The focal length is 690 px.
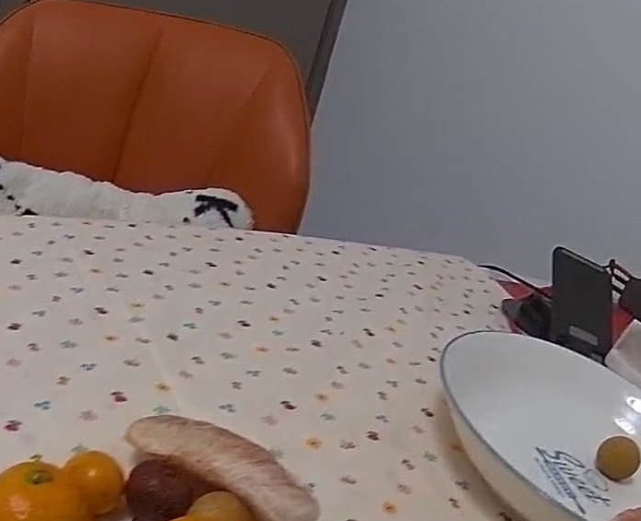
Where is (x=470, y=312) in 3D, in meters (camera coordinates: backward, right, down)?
(-0.570, 0.127, 0.040)

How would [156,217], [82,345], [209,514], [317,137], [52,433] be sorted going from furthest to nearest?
[317,137] > [156,217] > [82,345] > [52,433] > [209,514]

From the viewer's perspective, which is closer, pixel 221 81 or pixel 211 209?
pixel 211 209

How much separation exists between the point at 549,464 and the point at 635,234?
0.803 metres

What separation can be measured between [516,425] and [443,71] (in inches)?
47.98

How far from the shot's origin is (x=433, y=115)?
4.920ft

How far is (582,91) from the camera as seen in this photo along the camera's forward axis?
1.160 metres

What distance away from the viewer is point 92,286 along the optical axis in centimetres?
40.6

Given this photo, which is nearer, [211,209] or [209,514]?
[209,514]

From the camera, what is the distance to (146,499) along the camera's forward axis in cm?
22.8

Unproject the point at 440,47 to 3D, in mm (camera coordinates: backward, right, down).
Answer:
(-1492, 275, -488)

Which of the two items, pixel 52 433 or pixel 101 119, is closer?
pixel 52 433

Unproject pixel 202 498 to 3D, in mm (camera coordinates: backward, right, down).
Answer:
(-232, -42, 84)

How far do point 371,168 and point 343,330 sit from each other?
4.174 ft

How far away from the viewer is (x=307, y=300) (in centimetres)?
48.5

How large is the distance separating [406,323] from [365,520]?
0.754 ft

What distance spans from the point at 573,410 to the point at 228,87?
0.567 m

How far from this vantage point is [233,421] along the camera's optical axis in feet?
1.029

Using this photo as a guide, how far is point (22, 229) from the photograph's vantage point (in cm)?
45.9

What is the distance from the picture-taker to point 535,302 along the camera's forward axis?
61.2cm

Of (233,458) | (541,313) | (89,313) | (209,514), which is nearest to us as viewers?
(209,514)

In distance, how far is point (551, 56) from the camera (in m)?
1.221

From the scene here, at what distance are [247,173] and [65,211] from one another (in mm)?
210
